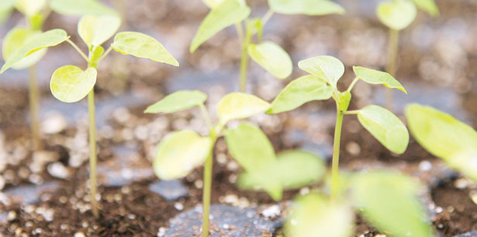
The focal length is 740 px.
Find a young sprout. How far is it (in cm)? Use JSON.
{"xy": [329, 89], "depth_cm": 25.1}
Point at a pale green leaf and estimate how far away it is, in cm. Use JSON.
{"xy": [142, 47], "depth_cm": 25.9}
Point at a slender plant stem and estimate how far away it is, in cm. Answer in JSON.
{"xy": [34, 107], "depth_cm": 37.0}
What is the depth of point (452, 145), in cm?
23.8
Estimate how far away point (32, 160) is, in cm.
37.1
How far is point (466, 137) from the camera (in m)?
0.239
